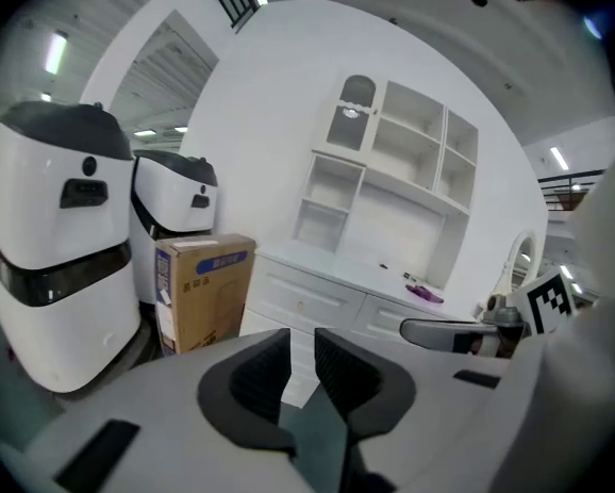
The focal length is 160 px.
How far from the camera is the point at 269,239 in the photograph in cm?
112.0

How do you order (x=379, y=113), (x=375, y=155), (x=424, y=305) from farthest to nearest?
(x=375, y=155) > (x=379, y=113) > (x=424, y=305)

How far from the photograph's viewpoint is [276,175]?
1.059 m

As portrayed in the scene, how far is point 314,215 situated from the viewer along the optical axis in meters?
1.074

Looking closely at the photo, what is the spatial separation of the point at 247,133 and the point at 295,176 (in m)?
0.543

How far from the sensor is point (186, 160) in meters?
0.672

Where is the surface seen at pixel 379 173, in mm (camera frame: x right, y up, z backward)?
(380, 388, -772)

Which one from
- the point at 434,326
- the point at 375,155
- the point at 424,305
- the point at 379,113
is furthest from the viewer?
the point at 375,155

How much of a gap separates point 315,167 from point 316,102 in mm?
599

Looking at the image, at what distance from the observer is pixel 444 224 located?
3.069ft

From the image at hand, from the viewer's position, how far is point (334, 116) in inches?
28.85

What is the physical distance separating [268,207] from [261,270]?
68.3cm

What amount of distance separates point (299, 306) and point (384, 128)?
106.1 cm

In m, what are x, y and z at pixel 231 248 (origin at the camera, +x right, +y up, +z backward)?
(-0.397, -0.010, -0.787)

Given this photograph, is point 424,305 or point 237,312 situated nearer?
point 424,305

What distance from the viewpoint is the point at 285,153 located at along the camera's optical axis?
103.1 centimetres

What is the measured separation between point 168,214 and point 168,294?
40.2 cm

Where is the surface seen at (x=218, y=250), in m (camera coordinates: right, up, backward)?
(-0.414, -0.018, -0.687)

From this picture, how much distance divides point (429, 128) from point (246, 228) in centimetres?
152.0

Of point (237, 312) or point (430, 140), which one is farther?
point (237, 312)

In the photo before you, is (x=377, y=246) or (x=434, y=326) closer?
(x=434, y=326)

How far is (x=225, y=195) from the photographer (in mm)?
1131

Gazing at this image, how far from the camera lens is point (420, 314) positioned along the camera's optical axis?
18.57 inches
